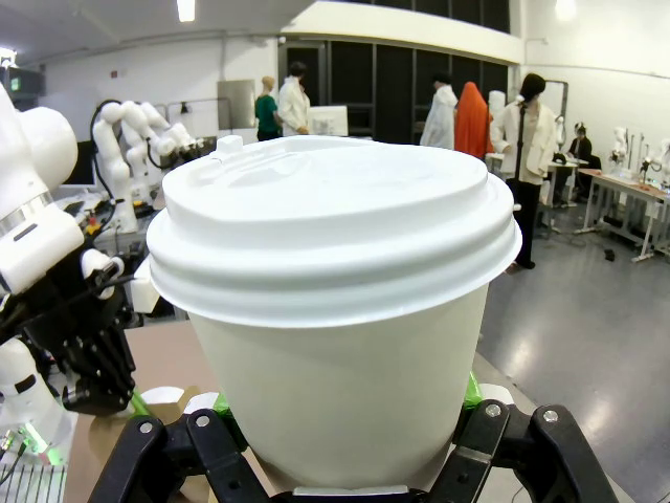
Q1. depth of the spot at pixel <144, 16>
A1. 346 cm

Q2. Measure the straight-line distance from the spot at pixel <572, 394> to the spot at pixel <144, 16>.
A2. 540 cm

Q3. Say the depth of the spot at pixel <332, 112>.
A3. 458 cm

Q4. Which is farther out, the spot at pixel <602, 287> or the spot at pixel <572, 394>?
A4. The spot at pixel <602, 287>

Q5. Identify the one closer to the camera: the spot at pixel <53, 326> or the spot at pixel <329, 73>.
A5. The spot at pixel <53, 326>

